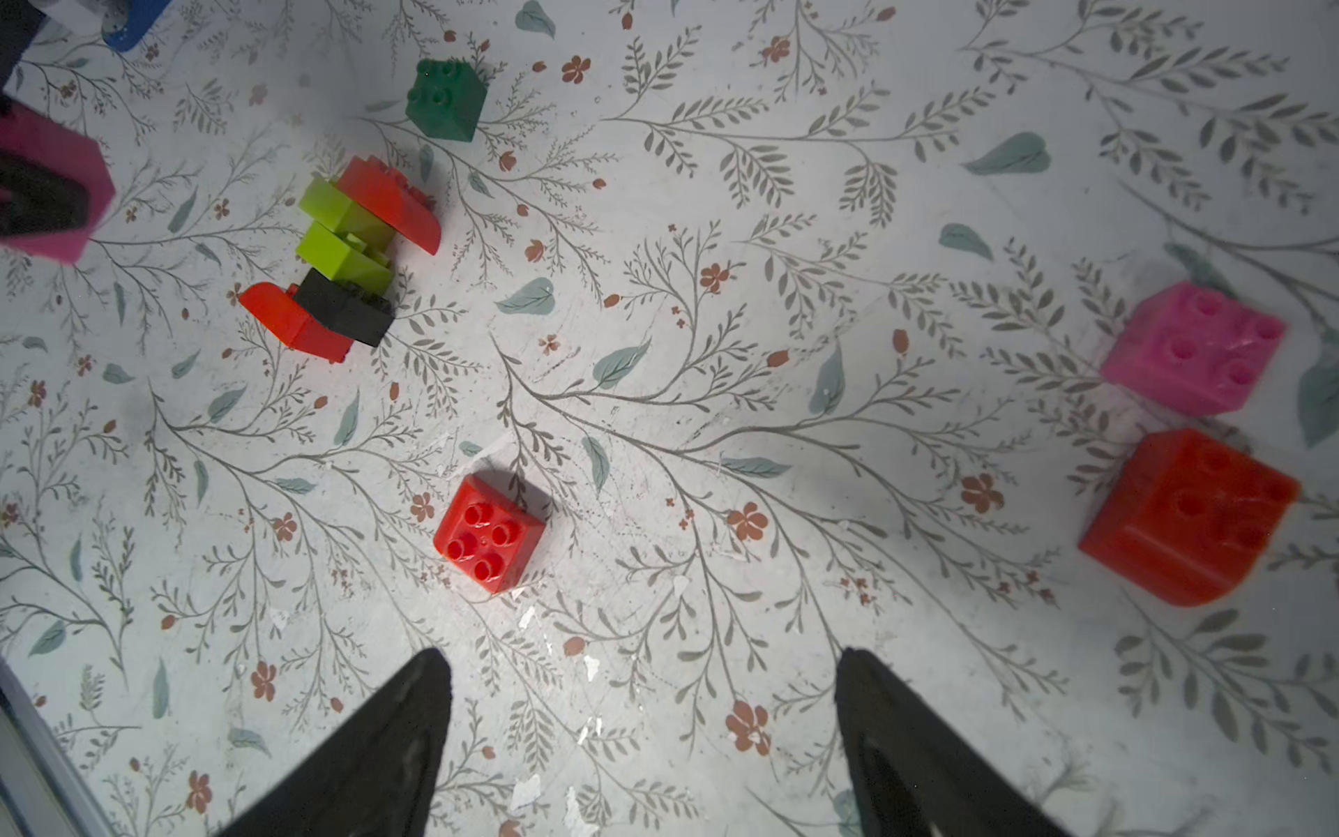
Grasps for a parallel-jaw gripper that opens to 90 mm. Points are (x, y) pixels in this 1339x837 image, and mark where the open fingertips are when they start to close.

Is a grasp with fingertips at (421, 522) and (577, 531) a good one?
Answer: Yes

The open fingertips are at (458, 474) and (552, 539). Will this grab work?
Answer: Yes

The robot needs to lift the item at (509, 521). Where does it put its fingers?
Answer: [[460, 584], [515, 476]]

